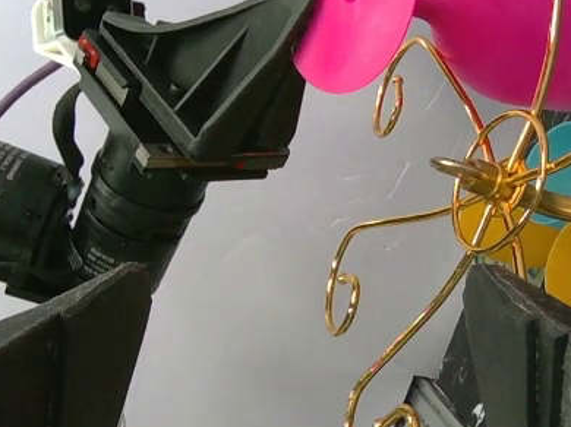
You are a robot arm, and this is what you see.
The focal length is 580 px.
- Compute the depth of the point at column 122, row 341 in camera coordinates. (in mm) Tell me briefly.
- About 131 mm from the camera.
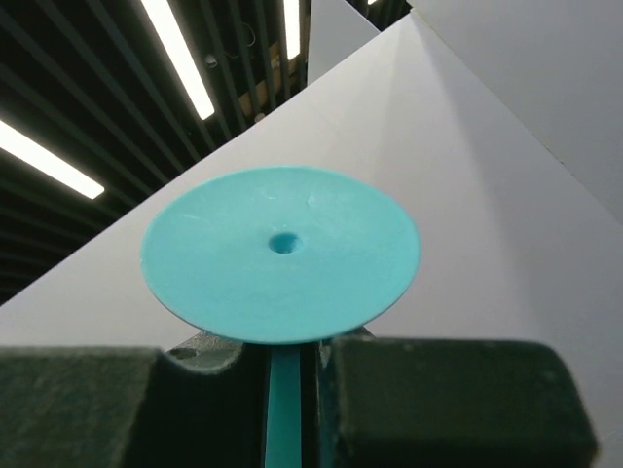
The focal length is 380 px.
- Compute the depth of the point at column 3, row 284 in camera coordinates. (in mm) Tell me briefly.
- About 2536 mm from the camera.
